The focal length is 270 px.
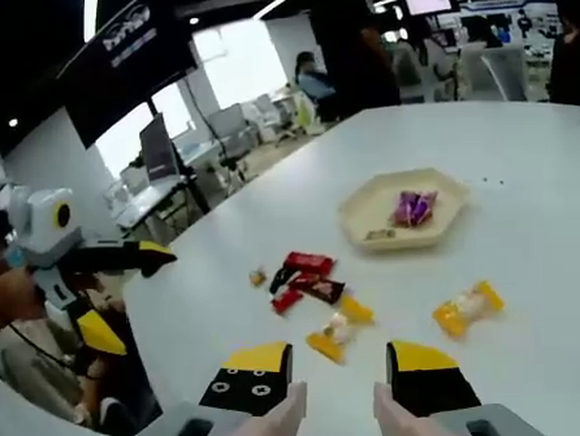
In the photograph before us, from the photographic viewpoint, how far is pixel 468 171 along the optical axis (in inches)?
17.33

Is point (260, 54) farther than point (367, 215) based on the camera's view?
Yes

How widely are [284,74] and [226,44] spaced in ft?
4.764

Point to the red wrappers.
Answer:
[307, 266]

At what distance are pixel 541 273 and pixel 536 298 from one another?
0.038m

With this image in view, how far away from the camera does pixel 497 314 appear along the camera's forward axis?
0.210 metres

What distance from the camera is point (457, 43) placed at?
6.448ft

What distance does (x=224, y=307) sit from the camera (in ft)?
1.370

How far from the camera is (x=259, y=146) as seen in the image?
5.121 meters

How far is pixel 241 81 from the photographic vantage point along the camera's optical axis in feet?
16.324

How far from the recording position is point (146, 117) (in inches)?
157.40

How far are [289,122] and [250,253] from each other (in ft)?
14.617

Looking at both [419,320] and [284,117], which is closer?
[419,320]

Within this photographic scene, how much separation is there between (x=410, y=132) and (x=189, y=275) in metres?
0.699

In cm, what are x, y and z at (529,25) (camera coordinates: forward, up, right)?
(280.7, 392.5, 446.5)

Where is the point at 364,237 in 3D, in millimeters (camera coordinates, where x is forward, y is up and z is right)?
(404, -30, 112)

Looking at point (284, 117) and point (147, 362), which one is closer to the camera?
point (147, 362)

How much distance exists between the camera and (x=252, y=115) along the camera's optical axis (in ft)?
15.878
